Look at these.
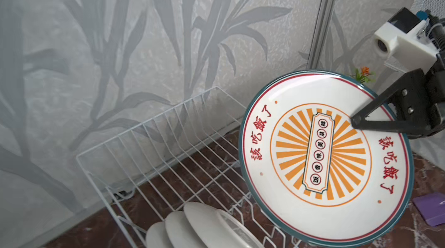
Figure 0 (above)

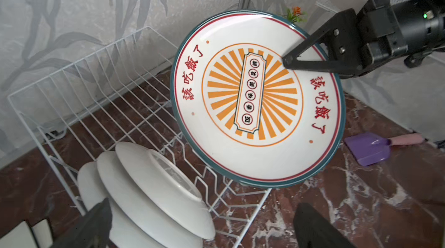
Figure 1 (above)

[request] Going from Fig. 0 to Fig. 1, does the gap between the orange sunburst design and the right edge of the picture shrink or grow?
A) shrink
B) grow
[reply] B
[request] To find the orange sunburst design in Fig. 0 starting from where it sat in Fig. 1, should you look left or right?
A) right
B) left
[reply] A
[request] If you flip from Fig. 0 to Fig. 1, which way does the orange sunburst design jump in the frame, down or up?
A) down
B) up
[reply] B
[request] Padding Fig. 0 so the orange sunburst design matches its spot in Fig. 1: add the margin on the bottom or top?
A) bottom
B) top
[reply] A
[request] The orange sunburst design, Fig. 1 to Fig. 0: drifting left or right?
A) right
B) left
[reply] A
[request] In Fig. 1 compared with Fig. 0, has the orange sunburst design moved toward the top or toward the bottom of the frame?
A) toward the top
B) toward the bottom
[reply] A
